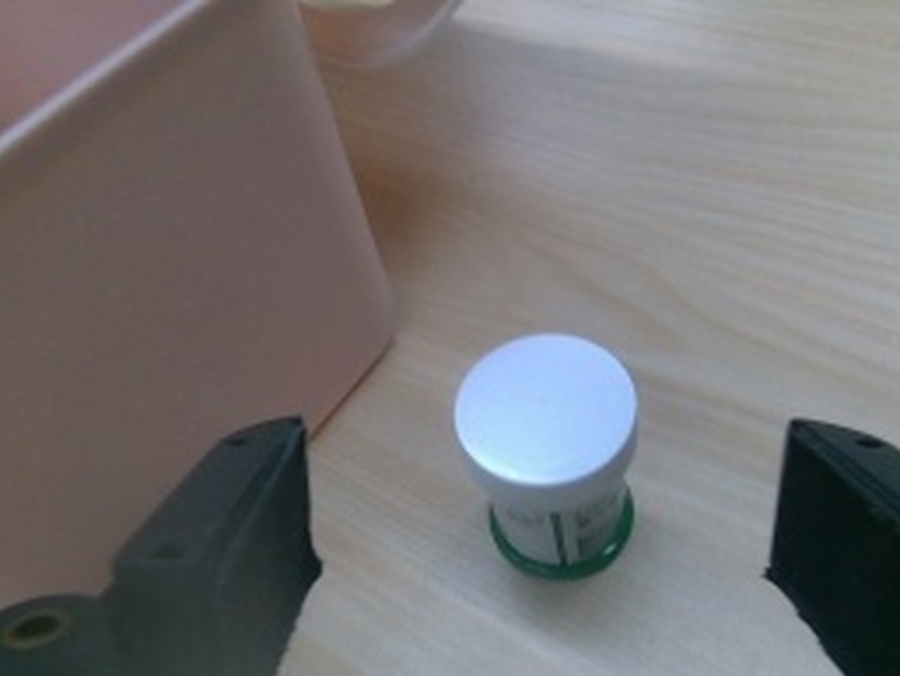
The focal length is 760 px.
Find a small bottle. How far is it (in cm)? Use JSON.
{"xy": [544, 401], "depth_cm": 16.6}
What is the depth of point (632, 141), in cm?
28.9
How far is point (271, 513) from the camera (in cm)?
8.4
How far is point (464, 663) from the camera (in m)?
0.191
